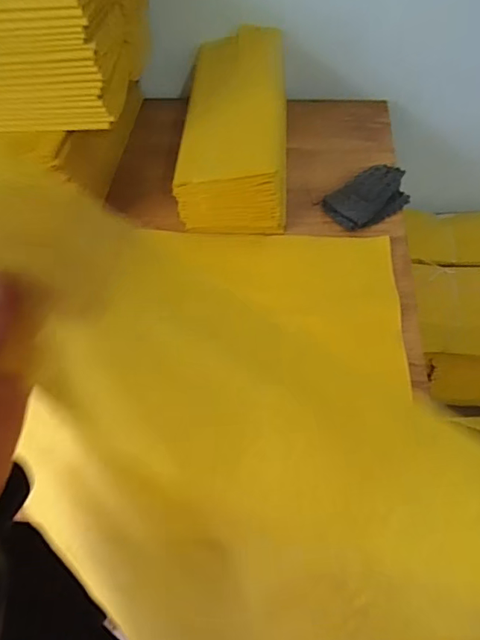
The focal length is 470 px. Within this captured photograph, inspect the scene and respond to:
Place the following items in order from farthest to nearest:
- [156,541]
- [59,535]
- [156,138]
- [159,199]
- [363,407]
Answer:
[156,138] → [159,199] → [363,407] → [156,541] → [59,535]

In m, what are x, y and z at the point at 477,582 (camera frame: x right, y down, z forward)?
(0.218, 0.240, 0.431)

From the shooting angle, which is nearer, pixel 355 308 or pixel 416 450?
pixel 416 450

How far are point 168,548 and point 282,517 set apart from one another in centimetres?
12.0

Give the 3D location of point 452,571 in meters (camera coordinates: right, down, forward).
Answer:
(0.200, 0.237, 0.443)

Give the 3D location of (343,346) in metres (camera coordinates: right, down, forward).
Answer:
(0.115, 0.029, 0.521)

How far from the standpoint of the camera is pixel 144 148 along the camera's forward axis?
714mm

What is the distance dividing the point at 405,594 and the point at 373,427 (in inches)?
6.25

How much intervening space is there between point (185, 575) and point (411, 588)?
218 millimetres

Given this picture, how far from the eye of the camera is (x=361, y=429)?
1.658 feet

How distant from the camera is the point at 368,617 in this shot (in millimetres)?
454

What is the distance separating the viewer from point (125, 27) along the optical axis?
1.861 feet

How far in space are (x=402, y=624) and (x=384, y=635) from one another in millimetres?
20

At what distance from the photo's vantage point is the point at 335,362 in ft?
1.706

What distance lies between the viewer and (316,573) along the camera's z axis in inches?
18.71

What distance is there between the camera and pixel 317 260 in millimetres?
568

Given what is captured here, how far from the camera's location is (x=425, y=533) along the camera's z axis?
0.461m

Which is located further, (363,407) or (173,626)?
(363,407)

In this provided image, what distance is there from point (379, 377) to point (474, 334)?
34.3 centimetres

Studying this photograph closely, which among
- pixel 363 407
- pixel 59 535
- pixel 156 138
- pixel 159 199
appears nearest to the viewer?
pixel 59 535

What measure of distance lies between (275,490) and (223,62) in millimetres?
568

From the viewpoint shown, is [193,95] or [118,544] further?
[193,95]

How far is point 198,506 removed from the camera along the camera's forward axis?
0.476 metres
